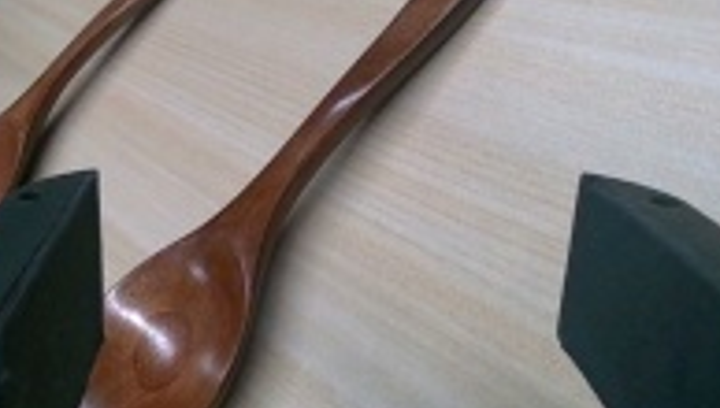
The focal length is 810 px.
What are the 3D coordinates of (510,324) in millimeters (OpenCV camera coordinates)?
(25, 20, 142)

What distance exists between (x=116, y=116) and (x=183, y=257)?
7.1cm

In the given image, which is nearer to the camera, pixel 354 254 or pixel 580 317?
pixel 580 317

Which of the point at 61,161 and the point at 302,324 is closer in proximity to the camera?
the point at 302,324

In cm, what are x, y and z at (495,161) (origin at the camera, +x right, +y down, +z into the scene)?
(2.5, -0.8, 15.9)

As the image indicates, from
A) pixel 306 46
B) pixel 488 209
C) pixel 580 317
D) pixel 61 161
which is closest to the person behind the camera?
pixel 580 317

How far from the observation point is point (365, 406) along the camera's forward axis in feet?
0.480

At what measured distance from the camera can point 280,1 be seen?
0.213 meters

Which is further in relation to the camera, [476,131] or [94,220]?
[476,131]

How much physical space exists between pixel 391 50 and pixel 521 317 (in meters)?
0.065

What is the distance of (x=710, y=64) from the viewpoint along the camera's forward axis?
150 mm

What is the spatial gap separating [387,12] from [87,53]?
9.8 centimetres

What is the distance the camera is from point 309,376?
15.4 centimetres

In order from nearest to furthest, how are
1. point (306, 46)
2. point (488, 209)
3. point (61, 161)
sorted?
point (488, 209) → point (306, 46) → point (61, 161)

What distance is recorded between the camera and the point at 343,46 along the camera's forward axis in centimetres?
19.4

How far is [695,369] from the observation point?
7.5 centimetres

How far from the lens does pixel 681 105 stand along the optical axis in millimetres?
149

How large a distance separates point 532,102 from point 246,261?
6.4 centimetres

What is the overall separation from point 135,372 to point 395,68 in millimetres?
83

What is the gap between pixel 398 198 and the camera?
0.542 ft

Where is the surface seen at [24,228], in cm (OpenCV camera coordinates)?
(-3.6, 0.3, 8.3)

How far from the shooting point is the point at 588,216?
0.095m
